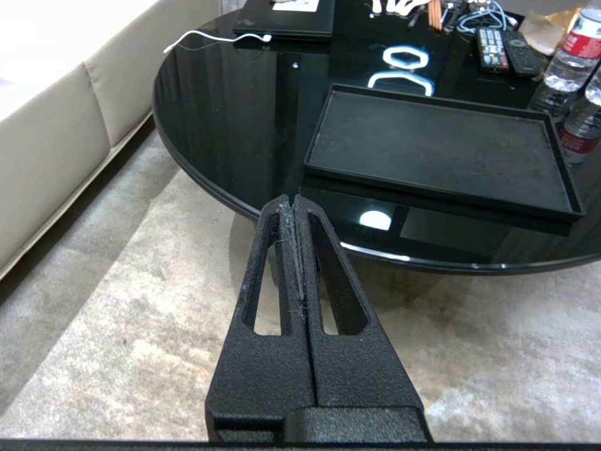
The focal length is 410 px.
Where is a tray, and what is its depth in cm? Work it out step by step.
Pixel: (466, 152)
Opposite edges: (317, 124), (569, 170)
Size in pixels = sqrt((569 - 317)**2 + (170 - 124)**2) = 256 px
Actual size ~ 35.9 cm
Depth = focal length * actual size / size in pixels = 410 * 35.9 / 256 = 57.5 cm
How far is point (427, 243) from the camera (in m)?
0.485
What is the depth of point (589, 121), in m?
0.677
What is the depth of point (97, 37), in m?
1.000
